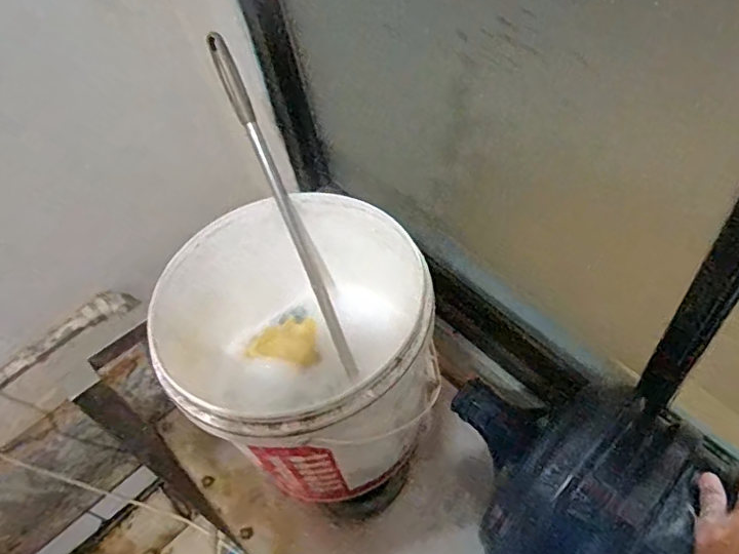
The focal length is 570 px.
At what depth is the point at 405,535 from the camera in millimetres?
784

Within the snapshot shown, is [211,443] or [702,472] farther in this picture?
[211,443]

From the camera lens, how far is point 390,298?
87.1 cm

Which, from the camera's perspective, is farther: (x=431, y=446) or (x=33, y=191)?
(x=33, y=191)

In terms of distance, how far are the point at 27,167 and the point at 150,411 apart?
607 millimetres

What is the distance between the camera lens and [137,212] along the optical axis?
4.293ft

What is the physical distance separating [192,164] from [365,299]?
0.685 m

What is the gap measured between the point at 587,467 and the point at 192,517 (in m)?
1.209

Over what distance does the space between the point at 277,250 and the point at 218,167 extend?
26.02 inches

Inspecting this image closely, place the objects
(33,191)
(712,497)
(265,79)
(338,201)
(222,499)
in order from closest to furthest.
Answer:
(712,497), (338,201), (222,499), (265,79), (33,191)

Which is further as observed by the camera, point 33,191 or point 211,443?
point 33,191

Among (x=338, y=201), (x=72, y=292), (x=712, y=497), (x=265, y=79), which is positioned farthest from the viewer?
(x=72, y=292)

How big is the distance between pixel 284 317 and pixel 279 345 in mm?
53

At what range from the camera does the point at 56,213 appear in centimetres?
118.1

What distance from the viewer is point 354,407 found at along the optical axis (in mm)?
572

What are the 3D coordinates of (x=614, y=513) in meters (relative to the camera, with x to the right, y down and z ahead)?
(0.223, 0.216, 0.504)

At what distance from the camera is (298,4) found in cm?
81.8

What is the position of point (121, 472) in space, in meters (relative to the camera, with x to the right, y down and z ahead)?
(-0.583, 0.465, 1.438)

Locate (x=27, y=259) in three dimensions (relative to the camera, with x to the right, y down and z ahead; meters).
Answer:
(-0.625, -0.033, 1.129)

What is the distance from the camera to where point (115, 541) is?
1492 mm

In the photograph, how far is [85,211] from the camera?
48.02 inches

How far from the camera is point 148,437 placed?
1430 mm

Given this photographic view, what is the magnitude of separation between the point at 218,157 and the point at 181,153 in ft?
0.292
